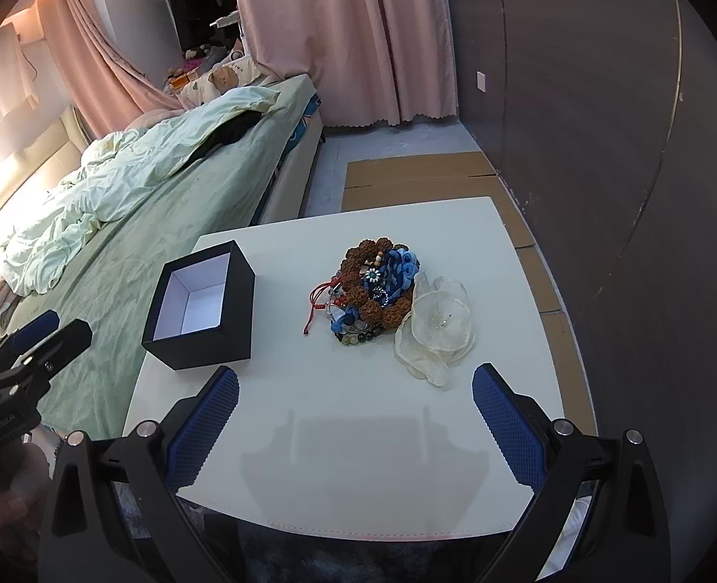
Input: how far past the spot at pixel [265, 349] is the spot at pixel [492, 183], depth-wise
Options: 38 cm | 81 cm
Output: 81 cm
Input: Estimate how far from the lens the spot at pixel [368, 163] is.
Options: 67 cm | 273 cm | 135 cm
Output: 135 cm
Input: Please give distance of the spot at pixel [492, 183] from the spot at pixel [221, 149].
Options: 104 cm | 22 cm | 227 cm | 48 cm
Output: 104 cm
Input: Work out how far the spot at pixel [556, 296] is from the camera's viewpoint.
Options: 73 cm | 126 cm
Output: 73 cm
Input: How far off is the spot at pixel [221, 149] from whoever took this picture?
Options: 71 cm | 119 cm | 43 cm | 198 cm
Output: 71 cm
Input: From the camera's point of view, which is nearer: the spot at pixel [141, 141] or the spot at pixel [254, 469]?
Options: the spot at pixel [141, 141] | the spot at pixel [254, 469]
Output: the spot at pixel [254, 469]
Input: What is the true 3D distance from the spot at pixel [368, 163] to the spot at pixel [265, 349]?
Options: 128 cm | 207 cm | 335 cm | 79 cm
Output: 128 cm
